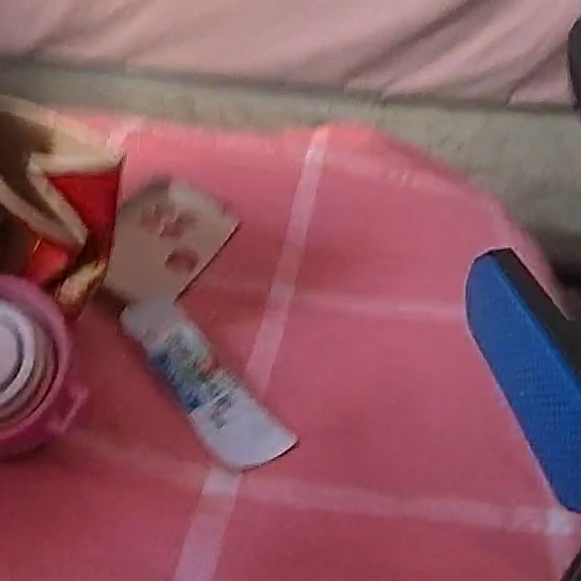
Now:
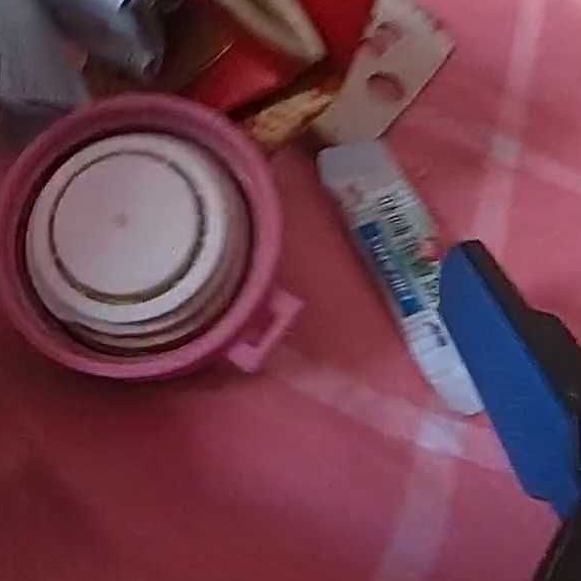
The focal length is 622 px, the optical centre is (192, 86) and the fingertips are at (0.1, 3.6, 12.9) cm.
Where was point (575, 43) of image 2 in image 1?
[349, 199]
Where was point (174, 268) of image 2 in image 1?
[6, 376]
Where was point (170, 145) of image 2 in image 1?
[0, 305]
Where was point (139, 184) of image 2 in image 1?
out of view
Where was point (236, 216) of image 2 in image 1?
[43, 342]
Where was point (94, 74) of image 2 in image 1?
out of view
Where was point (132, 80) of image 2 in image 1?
out of view
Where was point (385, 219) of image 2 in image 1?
[174, 349]
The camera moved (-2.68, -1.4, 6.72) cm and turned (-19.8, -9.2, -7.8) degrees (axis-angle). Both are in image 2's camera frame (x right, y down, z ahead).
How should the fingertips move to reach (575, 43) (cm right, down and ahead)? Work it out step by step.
Same point in image 1: (349, 199)
Lens distortion: too large to triangulate
Depth by eye ≈ 19.8 cm
Right of the camera ≈ 14.1 cm
Down from the camera ≈ -1.6 cm
From the fingertips = (right, down, depth) − fingertips = (14.1, -1.6, 19.8) − (0.1, 3.6, 12.9) = (14.0, -5.2, 6.9) cm
Would the fingertips close on that exact spot? no
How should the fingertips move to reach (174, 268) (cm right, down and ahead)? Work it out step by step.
Same point in image 1: (6, 376)
Lens distortion: too large to triangulate
Depth by eye ≈ 10.4 cm
Right of the camera ≈ -0.3 cm
Down from the camera ≈ 3.2 cm
From the fingertips = (right, down, depth) − fingertips = (-0.3, 3.2, 10.4) − (0.1, 3.6, 12.9) = (-0.4, -0.4, -2.5) cm
Would the fingertips close on that exact spot? maybe
